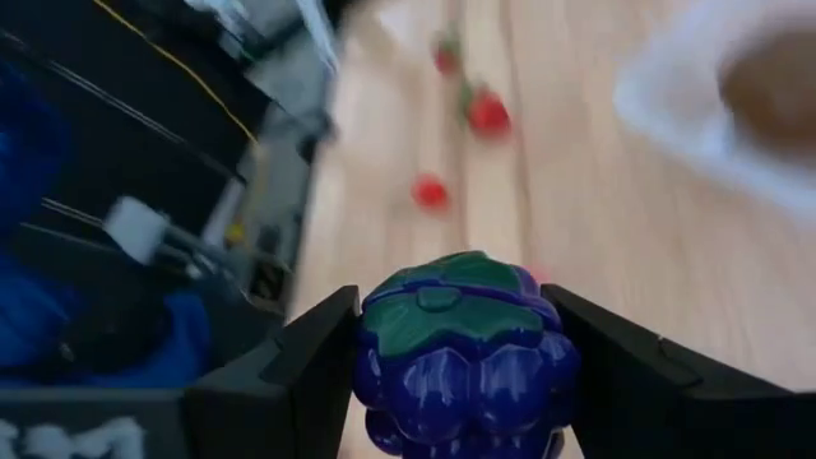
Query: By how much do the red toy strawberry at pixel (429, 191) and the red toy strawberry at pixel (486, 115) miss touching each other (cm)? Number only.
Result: 5
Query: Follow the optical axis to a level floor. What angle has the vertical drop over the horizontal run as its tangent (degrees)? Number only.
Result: 45
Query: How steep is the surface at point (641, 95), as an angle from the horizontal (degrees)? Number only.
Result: 1
